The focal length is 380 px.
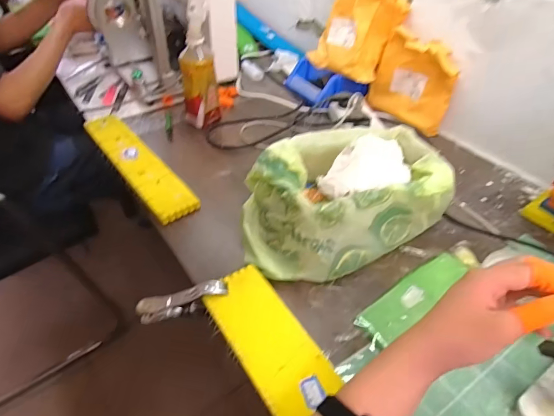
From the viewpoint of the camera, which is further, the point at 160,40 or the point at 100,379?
the point at 100,379

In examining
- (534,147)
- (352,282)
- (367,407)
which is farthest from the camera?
(534,147)

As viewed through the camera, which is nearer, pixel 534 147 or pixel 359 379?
pixel 359 379

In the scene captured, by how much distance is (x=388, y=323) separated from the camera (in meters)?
0.461

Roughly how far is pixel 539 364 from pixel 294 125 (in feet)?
1.801

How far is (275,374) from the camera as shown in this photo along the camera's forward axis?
1.353 feet

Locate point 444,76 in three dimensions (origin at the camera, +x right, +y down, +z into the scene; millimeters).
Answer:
(309, -242, 702)

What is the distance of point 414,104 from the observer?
0.788 metres

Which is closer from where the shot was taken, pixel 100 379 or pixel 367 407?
pixel 367 407

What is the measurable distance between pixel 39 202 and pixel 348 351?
0.771 metres

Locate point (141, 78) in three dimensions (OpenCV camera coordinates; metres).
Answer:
(-0.313, -0.299, 0.866)

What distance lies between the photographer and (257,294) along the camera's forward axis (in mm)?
482

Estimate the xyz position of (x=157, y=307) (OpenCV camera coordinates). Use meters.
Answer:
(-0.156, 0.129, 0.487)

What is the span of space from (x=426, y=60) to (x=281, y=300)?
1.758ft

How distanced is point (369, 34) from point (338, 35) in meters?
0.066

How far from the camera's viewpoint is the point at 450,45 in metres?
0.698

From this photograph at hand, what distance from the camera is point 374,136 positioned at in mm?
555

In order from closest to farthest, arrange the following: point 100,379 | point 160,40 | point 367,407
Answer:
point 367,407 → point 160,40 → point 100,379

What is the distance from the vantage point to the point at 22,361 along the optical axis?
138.0 centimetres

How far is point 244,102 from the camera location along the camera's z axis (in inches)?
34.49

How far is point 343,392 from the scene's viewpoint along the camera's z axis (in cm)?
34.0

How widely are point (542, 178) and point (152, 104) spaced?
798mm

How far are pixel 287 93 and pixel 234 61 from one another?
14.5cm
